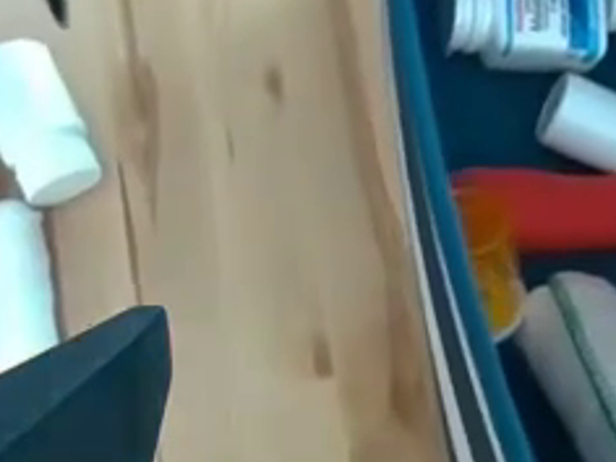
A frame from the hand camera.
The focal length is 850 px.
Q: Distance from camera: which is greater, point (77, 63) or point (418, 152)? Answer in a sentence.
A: Of point (77, 63) and point (418, 152), the more distant from the viewpoint is point (77, 63).
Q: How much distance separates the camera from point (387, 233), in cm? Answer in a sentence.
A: Relative to the camera, point (387, 233) sits at a depth of 44.6 centimetres.
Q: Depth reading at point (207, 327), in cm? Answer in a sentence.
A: Point (207, 327) has a depth from the camera of 42.7 centimetres.
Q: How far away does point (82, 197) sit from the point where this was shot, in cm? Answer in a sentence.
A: The distance from the camera to point (82, 197) is 43.8 centimetres.
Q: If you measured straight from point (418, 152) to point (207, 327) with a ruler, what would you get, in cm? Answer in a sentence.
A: A string stretched from point (418, 152) to point (207, 327) would measure 25.3 centimetres.
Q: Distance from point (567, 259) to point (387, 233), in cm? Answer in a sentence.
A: The distance of point (387, 233) from point (567, 259) is about 9.5 centimetres.
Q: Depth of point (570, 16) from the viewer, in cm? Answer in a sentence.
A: The distance from the camera to point (570, 16) comes out to 43.9 centimetres.
